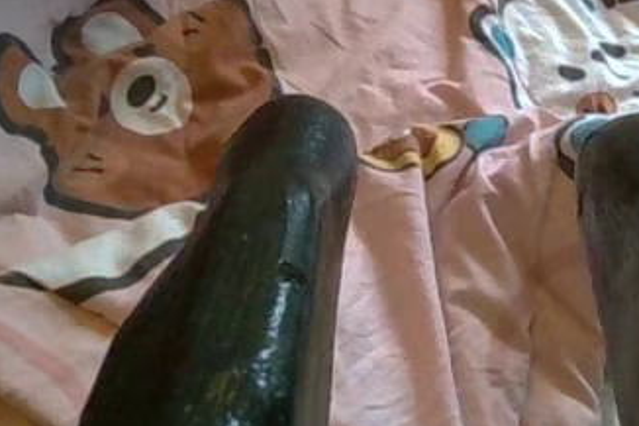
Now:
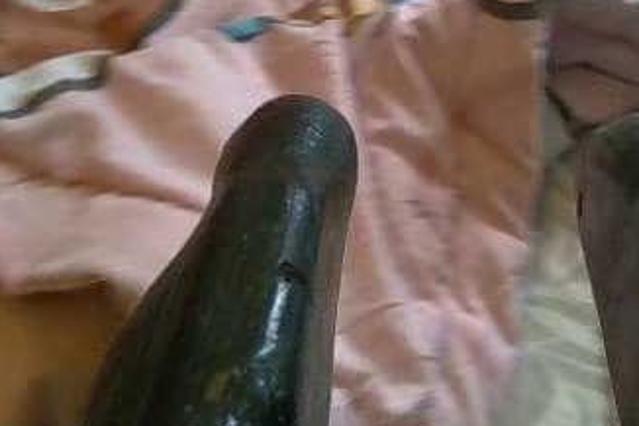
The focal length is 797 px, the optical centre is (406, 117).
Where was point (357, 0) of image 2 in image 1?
[439, 142]
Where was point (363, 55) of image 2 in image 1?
[444, 206]
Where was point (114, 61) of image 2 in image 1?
hidden
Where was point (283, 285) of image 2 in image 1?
on the gripper
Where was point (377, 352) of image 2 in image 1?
out of view
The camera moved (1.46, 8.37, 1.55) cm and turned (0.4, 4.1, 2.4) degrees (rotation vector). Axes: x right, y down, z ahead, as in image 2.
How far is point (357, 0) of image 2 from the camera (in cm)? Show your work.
Match in image 1: (439, 142)
Lens distortion: small
Without the rotation = (439, 142) rotated by (-0.4, -4.1, -2.4) degrees = (383, 147)
Shift in y = 147 - 0 = 147 px
Pixels from centre = 147 - 117 = 30 px
Depth = (focal length * move down - pixels from centre * move ahead) / shift = (797 * 8.37 - 30 * 1.55) / 147 = (6670.89 - 46.5) / 147 = 6624.39 / 147 = 45.1 cm
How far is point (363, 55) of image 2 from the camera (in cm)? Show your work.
Match in image 1: (444, 206)
Lens distortion: small
Without the rotation = (444, 206) rotated by (-0.4, -4.1, -2.4) degrees = (391, 211)
Shift in y = 211 - 55 = 156 px
Pixels from centre = 211 - 117 = 94 px
Depth = (focal length * move down - pixels from centre * move ahead) / shift = (797 * 8.37 - 94 * 1.55) / 156 = (6670.89 - 145.7) / 156 = 6525.19 / 156 = 41.8 cm
